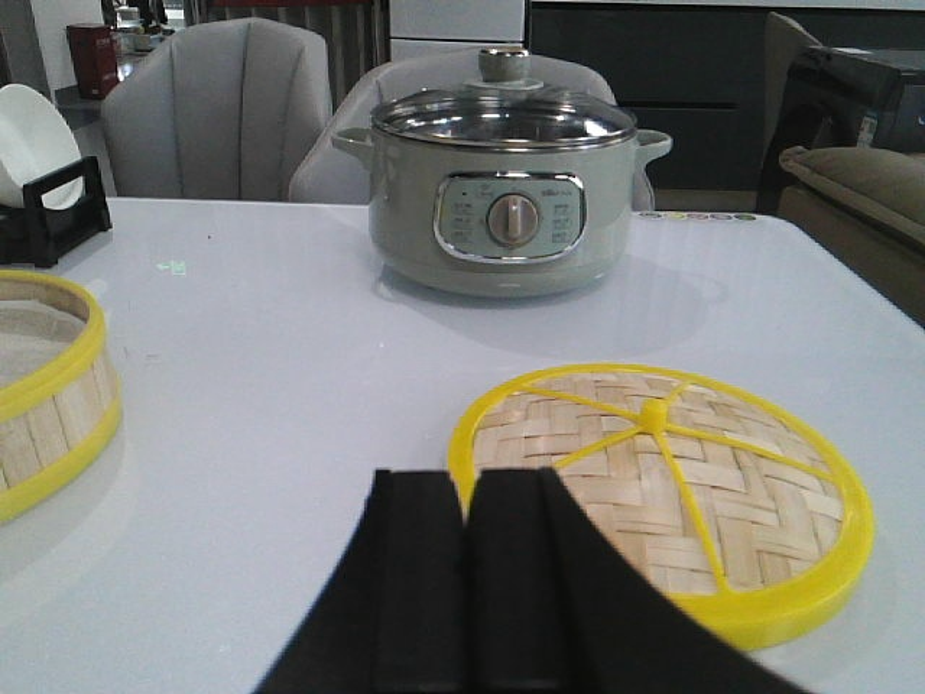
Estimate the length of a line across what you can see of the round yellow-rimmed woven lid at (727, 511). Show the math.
True size ≈ 21.8 cm
Edges: (494, 389), (858, 579)
Size in the image = √((858 - 494)² + (579 - 389)²) = 411 px
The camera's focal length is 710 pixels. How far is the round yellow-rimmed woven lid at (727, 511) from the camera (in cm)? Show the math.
Distance = focal length · true size / size in the image = 710 · 21.8 / 411 = 37.7 cm
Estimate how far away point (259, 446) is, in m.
0.431
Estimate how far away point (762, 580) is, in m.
0.315
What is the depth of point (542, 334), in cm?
57.5
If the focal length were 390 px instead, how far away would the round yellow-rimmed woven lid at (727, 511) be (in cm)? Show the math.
Distance = focal length · true size / size in the image = 390 · 21.8 / 411 = 20.7 cm
